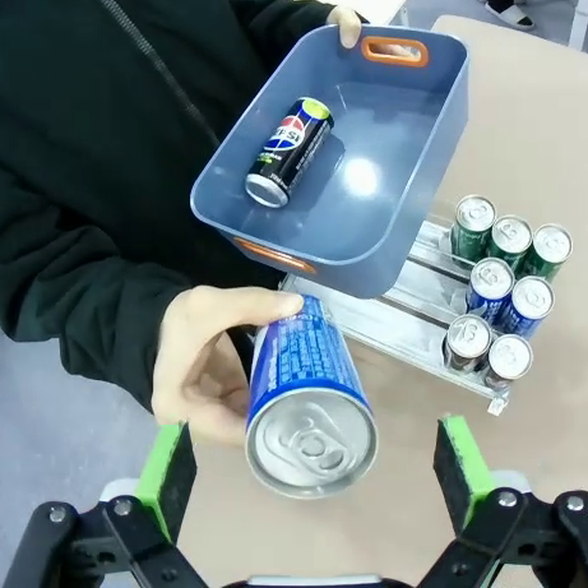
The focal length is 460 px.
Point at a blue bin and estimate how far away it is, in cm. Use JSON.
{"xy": [343, 234], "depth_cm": 45.9}
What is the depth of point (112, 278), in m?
0.365
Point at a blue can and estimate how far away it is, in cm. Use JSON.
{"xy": [490, 278], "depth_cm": 51.6}
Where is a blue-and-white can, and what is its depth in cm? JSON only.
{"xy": [311, 440], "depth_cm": 17.9}
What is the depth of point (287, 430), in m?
0.178
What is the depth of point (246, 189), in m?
0.472
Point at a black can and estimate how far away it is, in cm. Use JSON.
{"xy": [278, 167], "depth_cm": 44.4}
